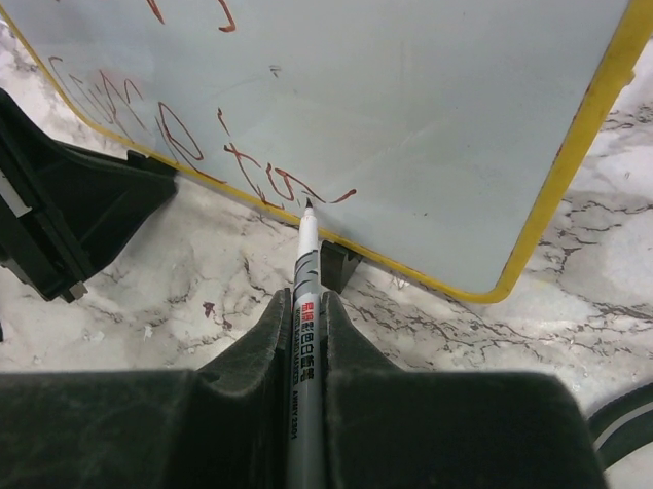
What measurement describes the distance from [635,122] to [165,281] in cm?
27.1

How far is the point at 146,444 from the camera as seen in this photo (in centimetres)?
3.4

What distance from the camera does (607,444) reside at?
0.508ft

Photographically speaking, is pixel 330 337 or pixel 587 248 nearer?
pixel 330 337

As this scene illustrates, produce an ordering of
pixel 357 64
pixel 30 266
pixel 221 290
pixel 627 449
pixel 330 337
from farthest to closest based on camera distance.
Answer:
pixel 221 290 > pixel 30 266 > pixel 627 449 > pixel 357 64 > pixel 330 337

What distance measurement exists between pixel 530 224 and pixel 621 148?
9.8cm

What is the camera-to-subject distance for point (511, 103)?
0.345 ft

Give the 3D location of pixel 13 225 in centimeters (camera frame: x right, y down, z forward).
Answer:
(-12.9, -0.8, 16.5)

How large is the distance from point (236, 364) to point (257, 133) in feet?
0.387

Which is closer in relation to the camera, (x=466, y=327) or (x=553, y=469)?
(x=553, y=469)

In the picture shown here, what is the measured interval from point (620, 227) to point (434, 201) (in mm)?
99

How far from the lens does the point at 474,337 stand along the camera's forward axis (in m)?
0.189

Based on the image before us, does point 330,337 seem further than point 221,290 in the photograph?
No

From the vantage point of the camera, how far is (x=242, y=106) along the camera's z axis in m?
0.167

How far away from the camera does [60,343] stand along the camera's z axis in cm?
27.3

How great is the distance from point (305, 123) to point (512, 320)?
12.9 centimetres

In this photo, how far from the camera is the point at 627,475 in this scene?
0.521 ft

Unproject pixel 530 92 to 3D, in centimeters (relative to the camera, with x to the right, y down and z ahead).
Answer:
(5.1, -3.8, 10.1)

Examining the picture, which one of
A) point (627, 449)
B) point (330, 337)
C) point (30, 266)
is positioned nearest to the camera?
point (330, 337)

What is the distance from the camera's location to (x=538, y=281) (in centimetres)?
18.6

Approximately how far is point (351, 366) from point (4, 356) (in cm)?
31.8

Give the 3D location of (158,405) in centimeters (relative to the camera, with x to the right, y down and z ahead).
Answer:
(-1.5, 1.4, 3.6)

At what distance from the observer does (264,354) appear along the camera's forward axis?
0.090 metres
